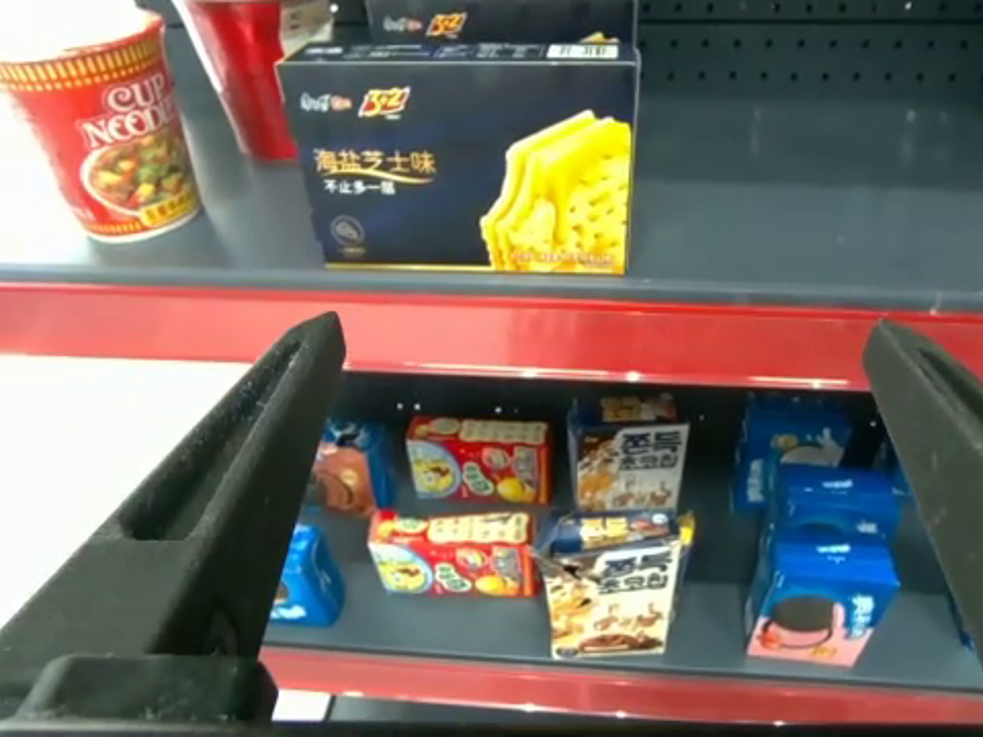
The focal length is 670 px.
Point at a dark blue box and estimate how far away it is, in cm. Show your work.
Position in the image: (476, 158)
Opposite edges: (300, 154), (632, 159)
Size in pixels = √((632 - 300)² + (159 - 154)²) = 332 px
Physical size ≈ 16.0 cm
Distance = focal length · physical size / size in pixels = 670 · 16.0 / 332 = 32.3 cm
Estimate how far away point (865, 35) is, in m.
0.511
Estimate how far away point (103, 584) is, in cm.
7.1
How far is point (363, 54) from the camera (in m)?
0.305
